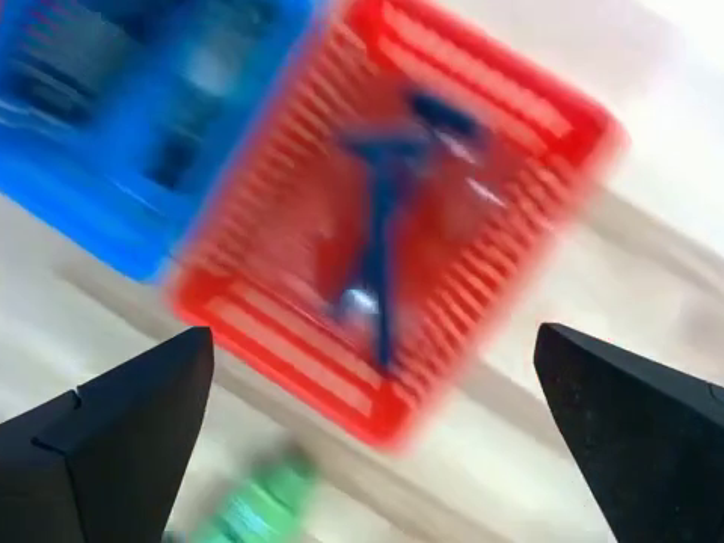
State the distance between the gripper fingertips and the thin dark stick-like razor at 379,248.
around 5.2 inches
